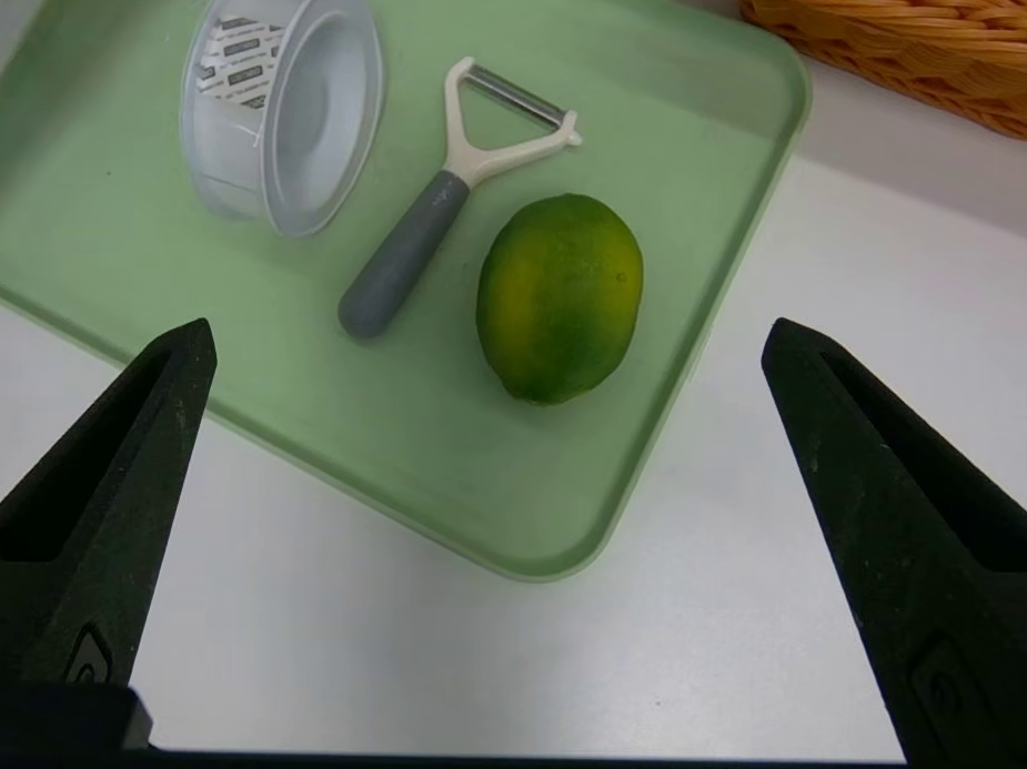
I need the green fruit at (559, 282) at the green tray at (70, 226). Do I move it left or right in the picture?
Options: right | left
left
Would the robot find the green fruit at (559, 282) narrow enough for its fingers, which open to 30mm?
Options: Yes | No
No
